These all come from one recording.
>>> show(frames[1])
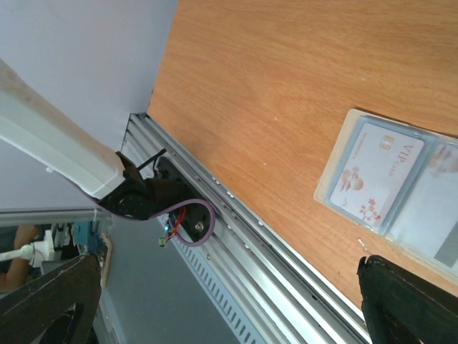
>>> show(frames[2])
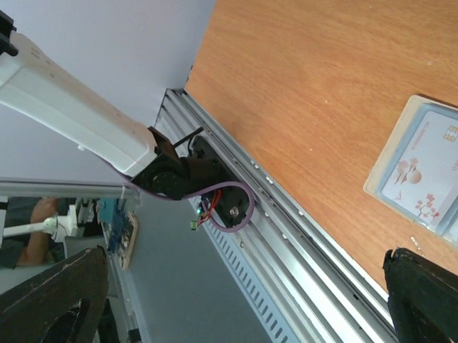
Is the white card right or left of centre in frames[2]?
right

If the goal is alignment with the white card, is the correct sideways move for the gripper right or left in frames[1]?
right

